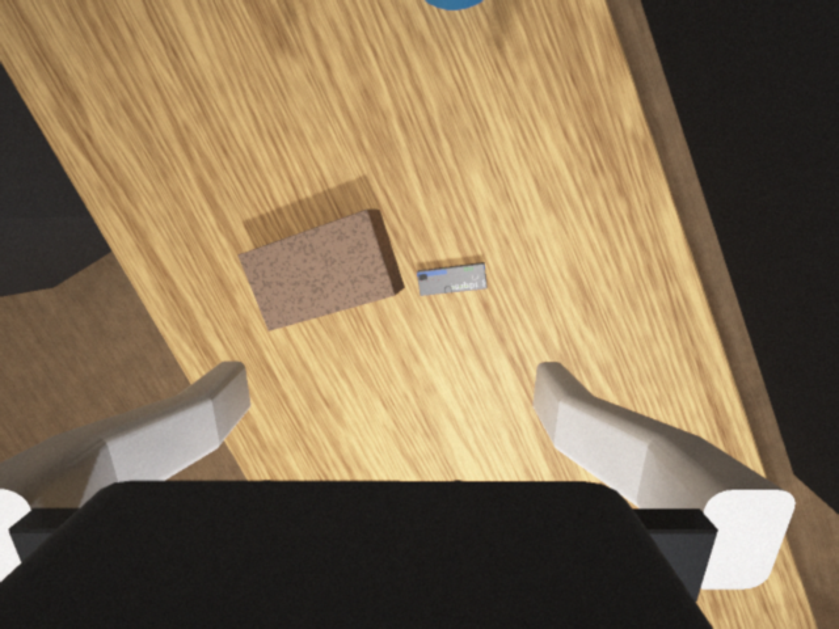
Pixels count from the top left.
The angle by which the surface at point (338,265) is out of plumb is 90°.
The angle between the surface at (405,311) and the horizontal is 0°.
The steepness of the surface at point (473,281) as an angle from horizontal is 0°.
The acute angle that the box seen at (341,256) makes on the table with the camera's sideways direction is 18°.
